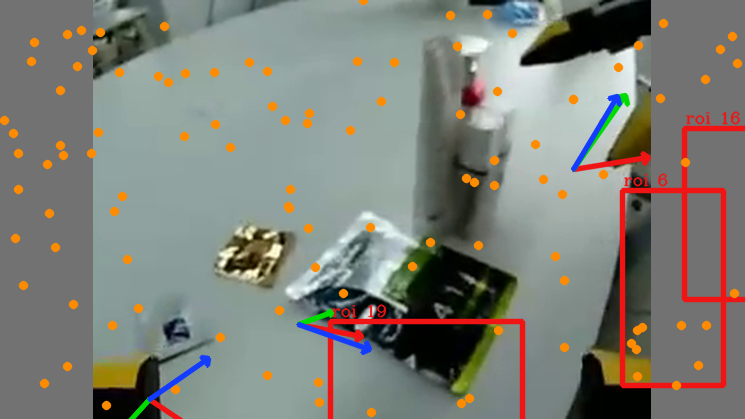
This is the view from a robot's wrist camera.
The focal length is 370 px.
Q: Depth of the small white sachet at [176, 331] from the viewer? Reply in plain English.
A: Close to 10.3 inches.
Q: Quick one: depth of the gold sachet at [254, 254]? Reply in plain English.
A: The depth is 12.8 inches.
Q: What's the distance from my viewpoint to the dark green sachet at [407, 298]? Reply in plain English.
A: Around 11.3 inches.
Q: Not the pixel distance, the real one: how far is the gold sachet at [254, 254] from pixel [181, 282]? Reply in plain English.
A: Approximately 2.9 inches.
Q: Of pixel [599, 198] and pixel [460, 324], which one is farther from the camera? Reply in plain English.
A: Probably pixel [599, 198].
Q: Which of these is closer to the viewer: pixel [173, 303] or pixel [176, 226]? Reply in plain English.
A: I'd say pixel [173, 303].
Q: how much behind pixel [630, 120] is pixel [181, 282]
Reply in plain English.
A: 5.6 inches, approximately.
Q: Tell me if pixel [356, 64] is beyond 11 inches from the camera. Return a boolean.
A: True
